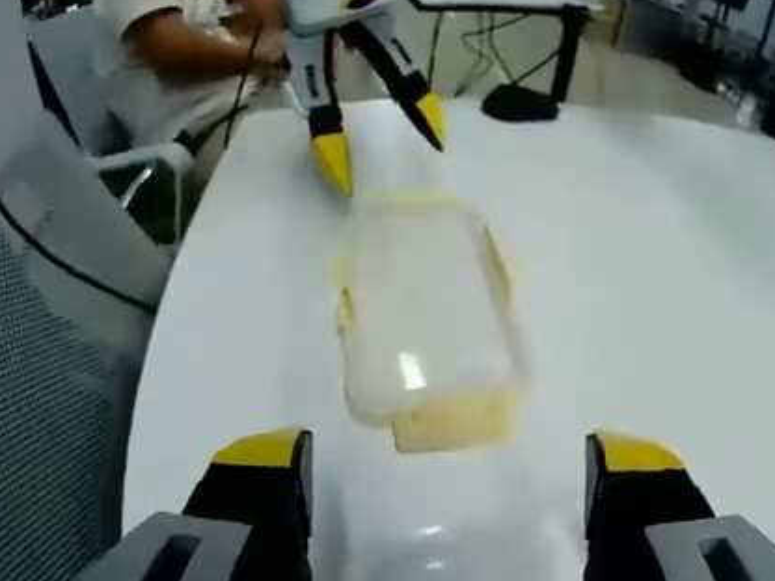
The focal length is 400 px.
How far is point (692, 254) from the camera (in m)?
0.308
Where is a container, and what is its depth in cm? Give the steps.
Location: (418, 323)
Opposite edges: (337, 330), (515, 312)
Apparent size = sqrt((515 - 337)^2 + (330 - 312)^2) = 179 px
Actual size: about 11.3 cm
Distance from the camera = focal length * actual size / apparent size = 400 * 11.3 / 179 = 25.3 cm
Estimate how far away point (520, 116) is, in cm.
44.8
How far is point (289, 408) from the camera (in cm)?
19.5
